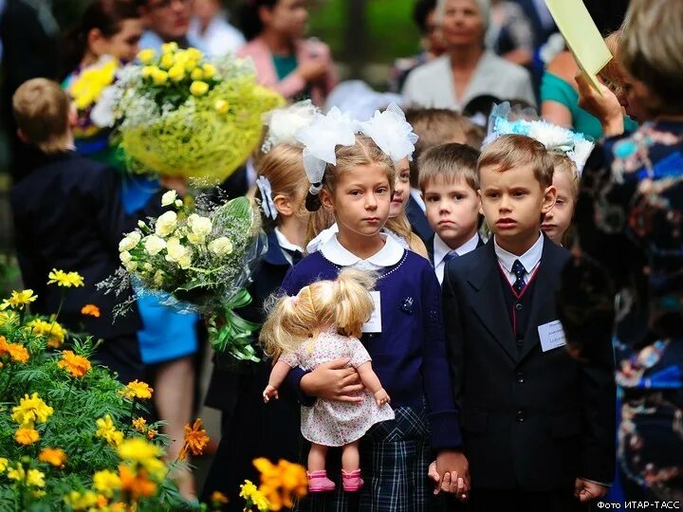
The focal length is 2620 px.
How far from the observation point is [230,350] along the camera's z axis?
31.9 ft

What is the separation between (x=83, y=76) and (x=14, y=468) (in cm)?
705

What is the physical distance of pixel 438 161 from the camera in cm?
1062

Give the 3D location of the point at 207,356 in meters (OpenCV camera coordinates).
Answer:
(-0.98, 0.73, 19.05)

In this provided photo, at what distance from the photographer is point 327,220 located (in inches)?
411

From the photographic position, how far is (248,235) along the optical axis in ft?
31.6

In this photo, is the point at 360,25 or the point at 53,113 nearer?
the point at 53,113

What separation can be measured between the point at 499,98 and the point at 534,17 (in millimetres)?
4802

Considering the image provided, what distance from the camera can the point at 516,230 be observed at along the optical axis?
9.16 meters

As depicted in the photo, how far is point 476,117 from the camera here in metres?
14.1

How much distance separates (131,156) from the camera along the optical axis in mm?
13078

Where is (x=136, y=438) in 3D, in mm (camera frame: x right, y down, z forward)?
(-672, 597, 8555)

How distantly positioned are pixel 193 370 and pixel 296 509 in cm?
571

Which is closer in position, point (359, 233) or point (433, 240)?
point (359, 233)

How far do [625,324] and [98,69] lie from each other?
7970mm

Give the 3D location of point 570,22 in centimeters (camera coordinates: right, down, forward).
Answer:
(75, -77, 859)

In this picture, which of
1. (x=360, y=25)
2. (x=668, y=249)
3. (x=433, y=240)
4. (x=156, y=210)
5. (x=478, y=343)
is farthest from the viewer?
(x=360, y=25)

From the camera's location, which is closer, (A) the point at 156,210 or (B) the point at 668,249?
(B) the point at 668,249

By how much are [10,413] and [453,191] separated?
7.71 ft

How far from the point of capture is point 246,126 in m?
12.6

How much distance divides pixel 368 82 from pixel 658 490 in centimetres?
2878

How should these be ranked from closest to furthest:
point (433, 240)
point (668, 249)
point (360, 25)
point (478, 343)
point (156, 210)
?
point (668, 249) → point (478, 343) → point (433, 240) → point (156, 210) → point (360, 25)

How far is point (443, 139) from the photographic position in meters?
12.4
